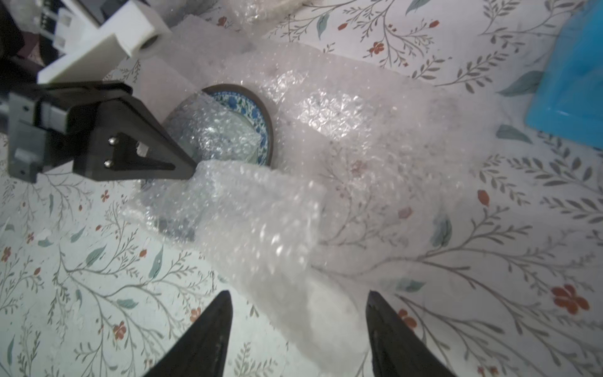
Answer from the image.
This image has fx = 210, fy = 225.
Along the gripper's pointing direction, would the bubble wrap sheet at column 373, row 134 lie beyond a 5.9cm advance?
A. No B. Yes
B. Yes
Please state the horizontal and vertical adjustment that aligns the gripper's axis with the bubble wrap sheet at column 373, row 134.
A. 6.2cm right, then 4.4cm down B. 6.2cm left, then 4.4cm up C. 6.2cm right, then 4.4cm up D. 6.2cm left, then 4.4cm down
C. 6.2cm right, then 4.4cm up
